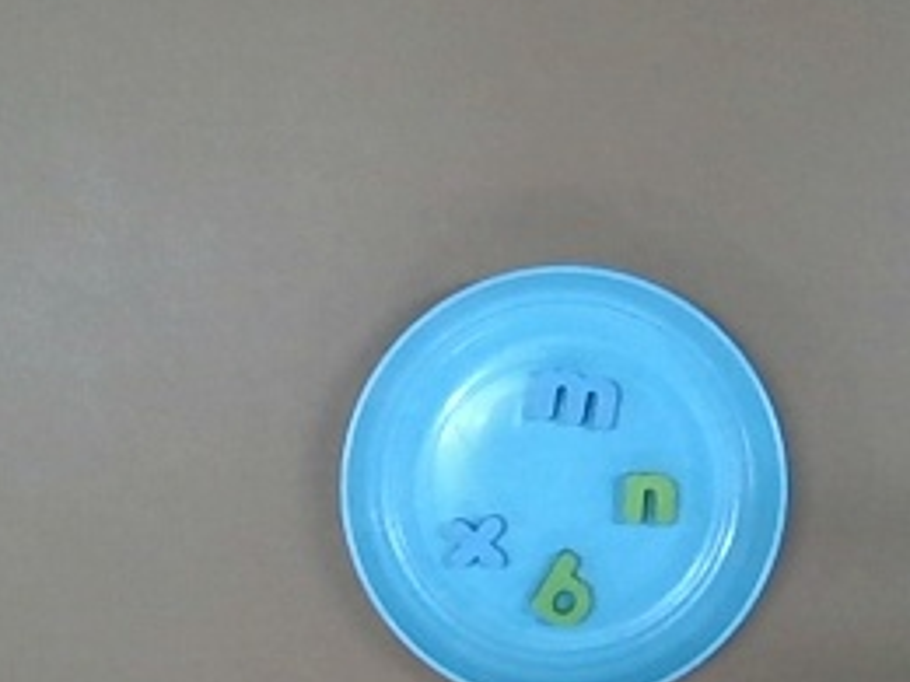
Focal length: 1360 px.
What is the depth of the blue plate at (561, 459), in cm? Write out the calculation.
Real size ≈ 20.0 cm
Edge pixels: (341, 487), (785, 487)
Size in the image = 785 − 341 = 444 px
Depth = focal length × real size ÷ size in the image = 1360 × 20.0 ÷ 444 = 61.3 cm
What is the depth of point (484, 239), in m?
0.631
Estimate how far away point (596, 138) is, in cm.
62.9
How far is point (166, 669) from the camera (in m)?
0.642
